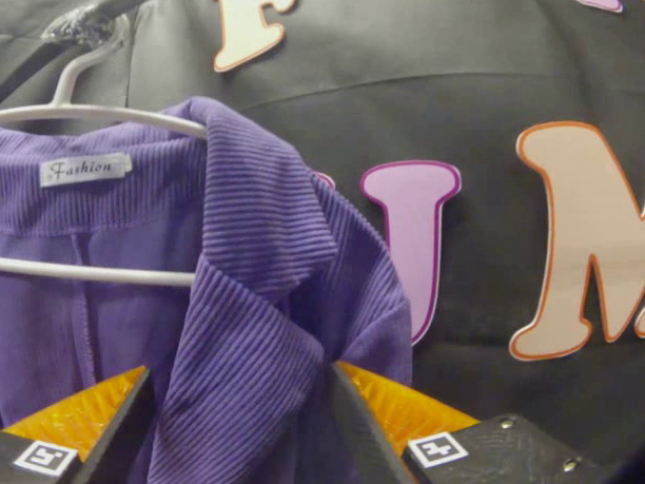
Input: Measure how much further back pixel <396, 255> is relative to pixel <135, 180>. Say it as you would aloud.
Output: Twenty-seven centimetres
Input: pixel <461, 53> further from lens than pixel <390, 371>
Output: Yes
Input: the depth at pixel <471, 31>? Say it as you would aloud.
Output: Thirty-six centimetres
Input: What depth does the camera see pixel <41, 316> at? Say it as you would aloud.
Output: Thirteen centimetres
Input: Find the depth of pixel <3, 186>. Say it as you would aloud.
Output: Twelve centimetres
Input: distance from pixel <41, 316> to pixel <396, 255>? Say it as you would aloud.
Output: Thirty-eight centimetres
